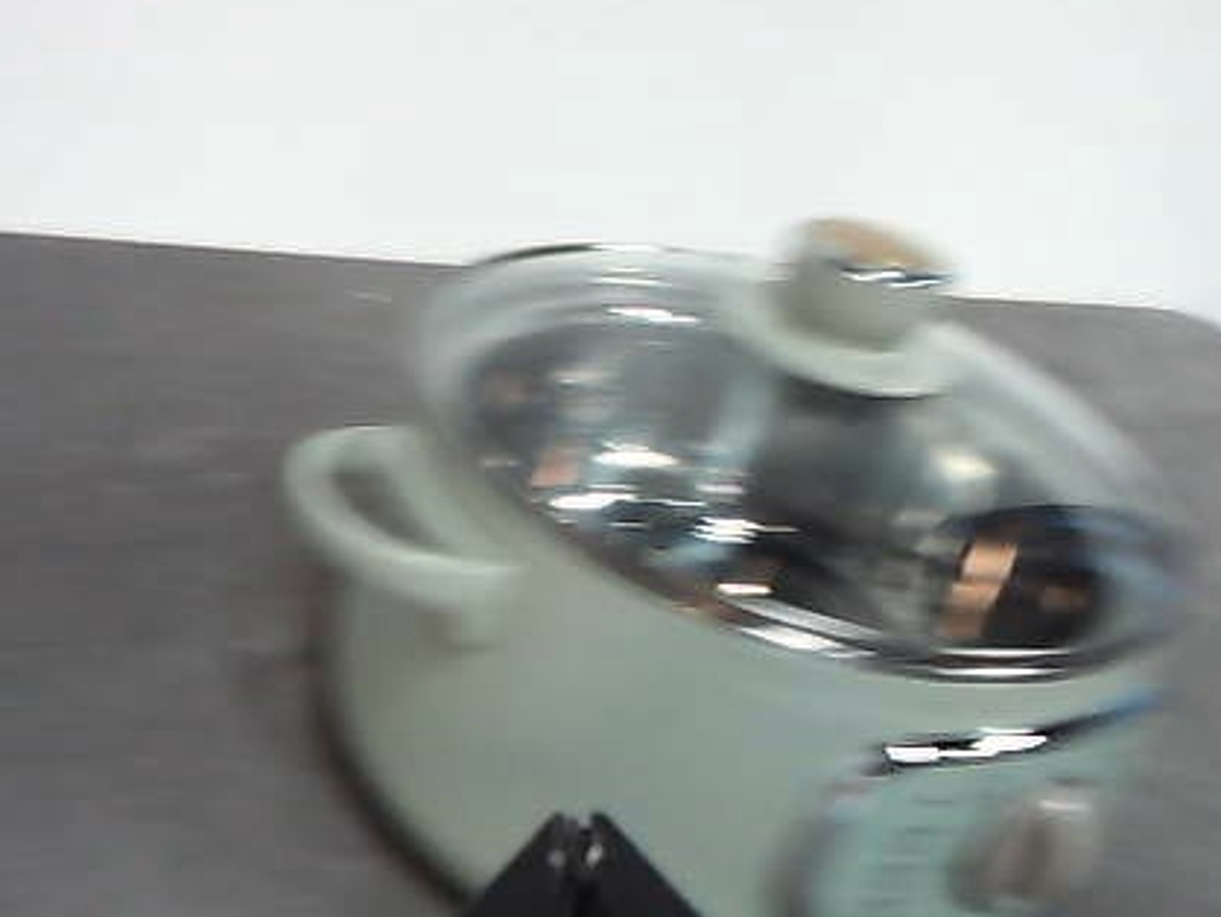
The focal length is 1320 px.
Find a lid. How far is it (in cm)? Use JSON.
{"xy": [784, 413], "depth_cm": 38.8}
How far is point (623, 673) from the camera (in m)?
0.316
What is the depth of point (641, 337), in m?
0.475
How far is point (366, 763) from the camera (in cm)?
39.5
